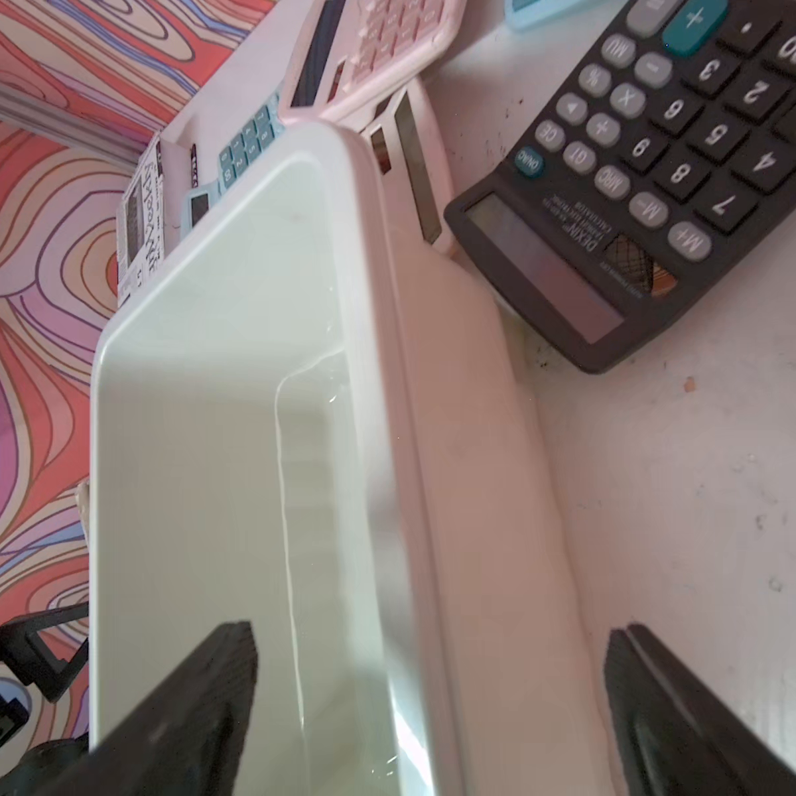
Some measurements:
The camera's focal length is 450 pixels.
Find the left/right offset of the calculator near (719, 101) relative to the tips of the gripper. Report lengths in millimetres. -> Looks like 108 millimetres to the right.
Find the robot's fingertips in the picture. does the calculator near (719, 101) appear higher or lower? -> In the picture, the calculator near (719, 101) appears higher than the robot's fingertips.
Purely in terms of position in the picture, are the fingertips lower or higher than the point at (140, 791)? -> The fingertips are higher in the picture.
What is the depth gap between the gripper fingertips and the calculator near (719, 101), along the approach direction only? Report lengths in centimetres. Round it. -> 14 centimetres in the pointing direction.
